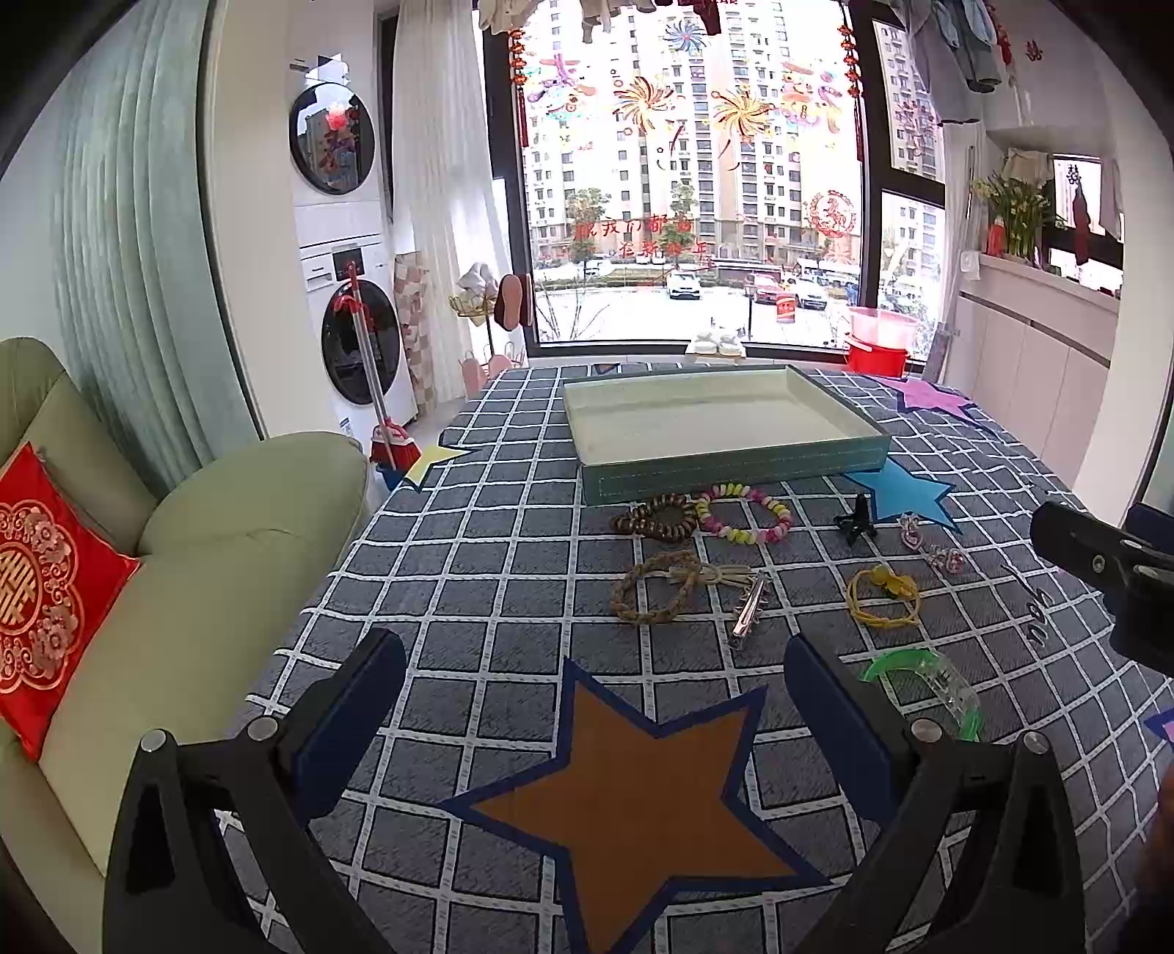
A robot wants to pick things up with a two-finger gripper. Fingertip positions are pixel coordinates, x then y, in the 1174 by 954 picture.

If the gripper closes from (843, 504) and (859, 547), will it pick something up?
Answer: Yes

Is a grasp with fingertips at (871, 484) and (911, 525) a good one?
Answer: No

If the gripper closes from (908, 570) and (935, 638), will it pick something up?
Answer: No

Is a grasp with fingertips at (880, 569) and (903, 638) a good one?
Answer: Yes

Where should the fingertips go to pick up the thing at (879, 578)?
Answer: [[867, 566], [905, 641]]

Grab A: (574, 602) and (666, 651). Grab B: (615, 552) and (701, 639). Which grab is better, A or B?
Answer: B

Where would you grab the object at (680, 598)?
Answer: [[619, 566], [704, 609]]

